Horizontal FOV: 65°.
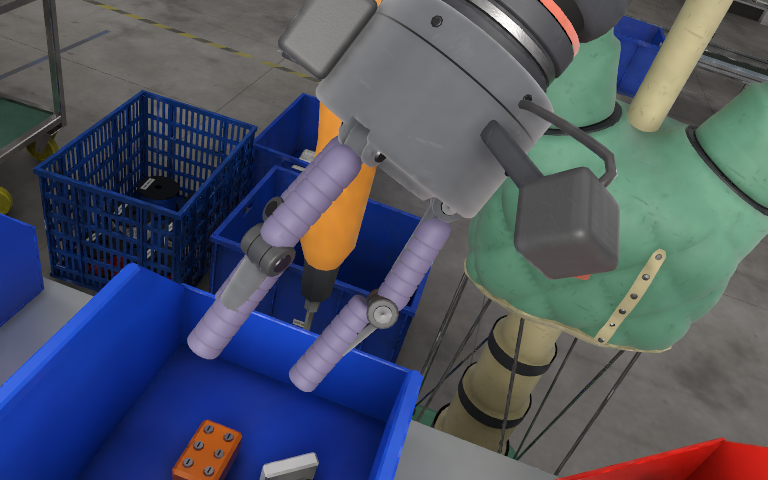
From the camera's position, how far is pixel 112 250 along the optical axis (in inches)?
72.27

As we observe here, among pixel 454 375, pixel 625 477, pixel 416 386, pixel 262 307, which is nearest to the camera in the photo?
pixel 416 386

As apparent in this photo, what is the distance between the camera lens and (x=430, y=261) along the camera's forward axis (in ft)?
0.840

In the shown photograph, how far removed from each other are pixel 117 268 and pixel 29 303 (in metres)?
1.598

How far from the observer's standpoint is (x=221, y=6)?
4.118m

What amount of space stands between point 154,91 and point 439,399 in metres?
2.126

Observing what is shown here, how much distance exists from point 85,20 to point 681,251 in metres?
3.639

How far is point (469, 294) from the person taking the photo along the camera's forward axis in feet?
7.817

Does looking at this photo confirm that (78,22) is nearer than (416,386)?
No

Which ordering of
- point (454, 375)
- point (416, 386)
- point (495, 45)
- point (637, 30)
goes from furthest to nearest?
point (637, 30), point (454, 375), point (416, 386), point (495, 45)

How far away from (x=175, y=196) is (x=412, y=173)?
223.3 cm

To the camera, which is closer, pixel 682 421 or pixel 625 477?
pixel 625 477

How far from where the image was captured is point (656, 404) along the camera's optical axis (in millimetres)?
2156

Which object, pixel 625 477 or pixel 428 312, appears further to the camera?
pixel 428 312

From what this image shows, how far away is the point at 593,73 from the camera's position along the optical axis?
75.1 cm

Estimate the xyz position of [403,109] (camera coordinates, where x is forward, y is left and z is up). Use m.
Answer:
(0.207, -0.007, 0.045)

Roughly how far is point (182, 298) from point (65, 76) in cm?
304.9

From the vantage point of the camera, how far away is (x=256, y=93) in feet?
10.706

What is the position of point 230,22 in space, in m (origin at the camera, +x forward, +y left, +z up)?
(3.939, 1.003, 1.421)

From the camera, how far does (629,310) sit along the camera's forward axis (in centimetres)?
82.0

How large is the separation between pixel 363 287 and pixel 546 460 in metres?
0.832

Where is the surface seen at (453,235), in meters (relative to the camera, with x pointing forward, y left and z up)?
(2.670, -0.308, 0.020)

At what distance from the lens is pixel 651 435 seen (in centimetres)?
203.7
